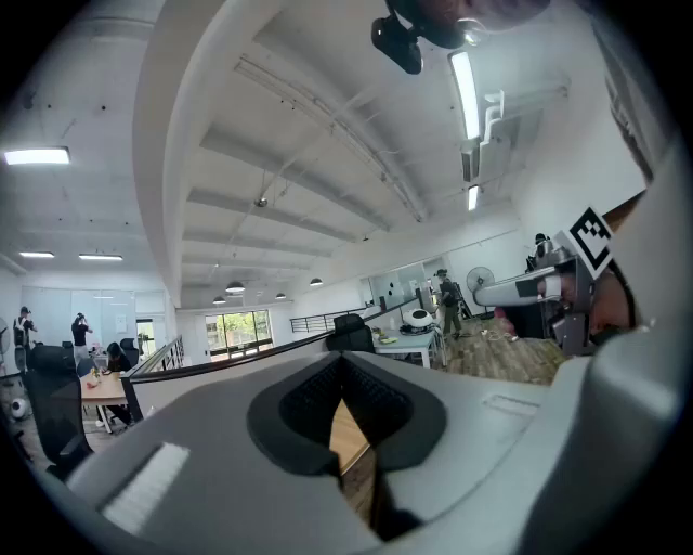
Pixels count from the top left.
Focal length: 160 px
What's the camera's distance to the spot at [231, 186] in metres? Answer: About 2.61 m
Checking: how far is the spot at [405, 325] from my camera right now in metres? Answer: About 1.93 m
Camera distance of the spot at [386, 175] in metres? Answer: About 2.67 m
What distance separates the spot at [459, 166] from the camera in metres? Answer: About 2.79 m
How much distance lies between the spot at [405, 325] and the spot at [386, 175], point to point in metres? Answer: About 2.58 m
